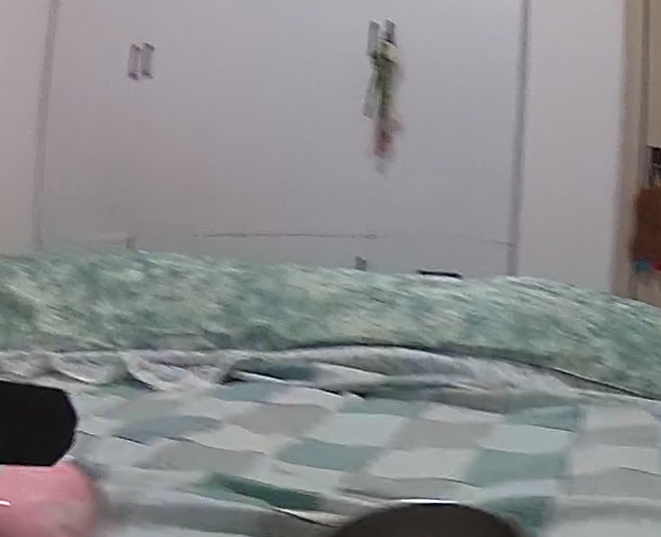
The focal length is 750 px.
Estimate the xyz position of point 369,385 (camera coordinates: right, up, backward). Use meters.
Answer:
(0.053, -0.159, -1.014)

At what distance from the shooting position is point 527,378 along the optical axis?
99.3cm

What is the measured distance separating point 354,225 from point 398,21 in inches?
26.56

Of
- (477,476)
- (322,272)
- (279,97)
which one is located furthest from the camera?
(279,97)

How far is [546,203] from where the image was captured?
2175 millimetres

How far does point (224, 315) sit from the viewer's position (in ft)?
4.012

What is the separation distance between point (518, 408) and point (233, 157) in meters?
1.713

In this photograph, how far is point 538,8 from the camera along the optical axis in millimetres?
2179

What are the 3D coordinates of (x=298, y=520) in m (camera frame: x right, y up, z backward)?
(-0.025, -0.181, -0.524)

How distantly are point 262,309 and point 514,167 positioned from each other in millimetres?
1248

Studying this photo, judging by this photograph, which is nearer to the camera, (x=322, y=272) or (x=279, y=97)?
(x=322, y=272)

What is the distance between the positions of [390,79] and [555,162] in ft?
1.851

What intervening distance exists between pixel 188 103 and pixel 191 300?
1391 millimetres

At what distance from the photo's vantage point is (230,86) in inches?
97.25

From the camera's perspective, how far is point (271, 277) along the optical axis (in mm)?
1292

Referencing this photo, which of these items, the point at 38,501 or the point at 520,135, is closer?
the point at 38,501

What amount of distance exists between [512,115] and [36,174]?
5.592ft

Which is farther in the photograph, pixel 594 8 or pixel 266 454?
pixel 594 8

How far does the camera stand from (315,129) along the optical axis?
7.814 ft

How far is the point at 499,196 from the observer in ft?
7.264

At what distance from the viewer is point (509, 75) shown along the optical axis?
220.5cm

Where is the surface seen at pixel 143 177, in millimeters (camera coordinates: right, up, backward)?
(-643, 341, -2566)

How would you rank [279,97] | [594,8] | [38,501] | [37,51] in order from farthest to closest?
[37,51] > [279,97] > [594,8] > [38,501]
